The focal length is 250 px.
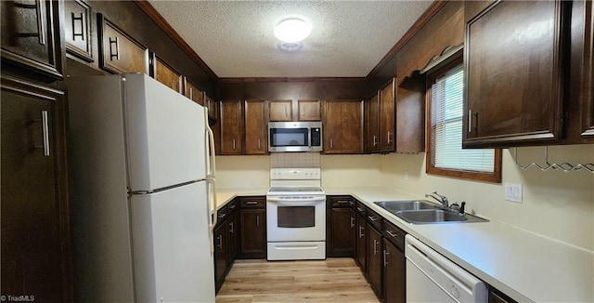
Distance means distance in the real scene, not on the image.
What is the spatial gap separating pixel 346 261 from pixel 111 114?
2.99m

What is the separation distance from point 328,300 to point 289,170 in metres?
1.80

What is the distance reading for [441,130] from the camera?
2371 millimetres

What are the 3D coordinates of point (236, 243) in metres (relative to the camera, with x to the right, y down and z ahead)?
(-0.78, 1.17, 3.16)

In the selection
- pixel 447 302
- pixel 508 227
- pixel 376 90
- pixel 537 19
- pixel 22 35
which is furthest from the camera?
pixel 376 90

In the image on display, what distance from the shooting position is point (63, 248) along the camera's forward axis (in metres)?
0.86

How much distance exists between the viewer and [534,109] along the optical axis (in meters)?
1.00

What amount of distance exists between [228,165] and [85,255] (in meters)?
2.70

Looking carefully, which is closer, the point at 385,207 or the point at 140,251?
the point at 140,251

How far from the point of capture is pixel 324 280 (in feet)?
8.91

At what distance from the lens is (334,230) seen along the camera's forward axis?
3223mm

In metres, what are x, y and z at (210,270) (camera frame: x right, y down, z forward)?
(-0.64, 0.89, 1.83)

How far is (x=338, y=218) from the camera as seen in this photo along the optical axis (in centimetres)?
322

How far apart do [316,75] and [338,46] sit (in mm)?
989

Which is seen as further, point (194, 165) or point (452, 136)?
point (452, 136)

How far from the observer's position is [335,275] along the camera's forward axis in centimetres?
281

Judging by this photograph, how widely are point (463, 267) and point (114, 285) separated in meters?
1.53

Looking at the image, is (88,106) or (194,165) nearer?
(88,106)

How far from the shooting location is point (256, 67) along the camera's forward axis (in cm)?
299

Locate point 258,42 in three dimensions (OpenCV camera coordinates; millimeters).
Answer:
(-360, -1019, 2297)

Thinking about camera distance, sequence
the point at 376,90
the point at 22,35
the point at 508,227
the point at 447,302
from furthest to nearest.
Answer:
the point at 376,90
the point at 508,227
the point at 447,302
the point at 22,35

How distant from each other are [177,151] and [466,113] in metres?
1.61

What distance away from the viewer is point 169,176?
48.7 inches
